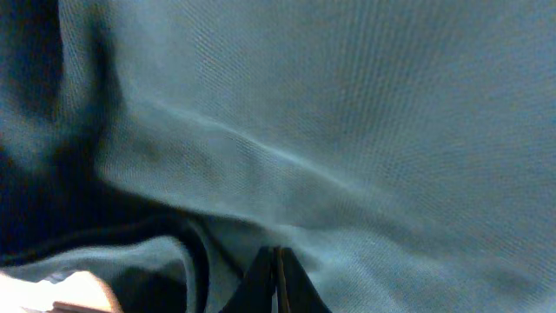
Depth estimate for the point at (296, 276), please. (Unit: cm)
6.9 cm
